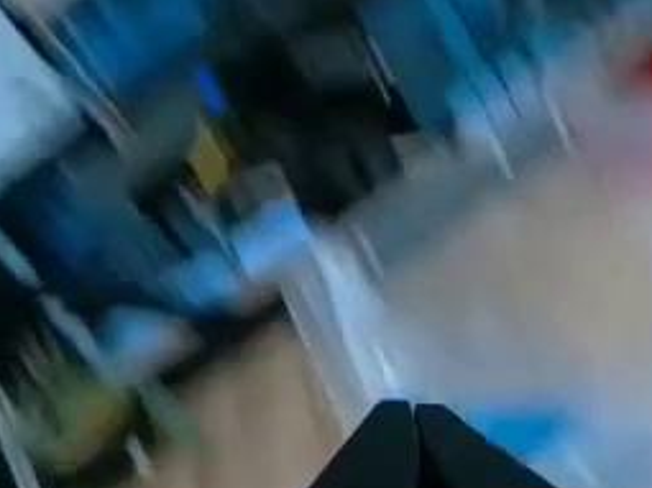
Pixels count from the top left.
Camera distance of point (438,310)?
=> 64.1 centimetres
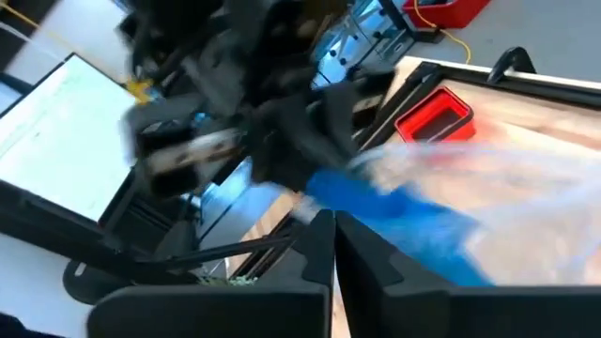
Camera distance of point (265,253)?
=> 73.1 centimetres
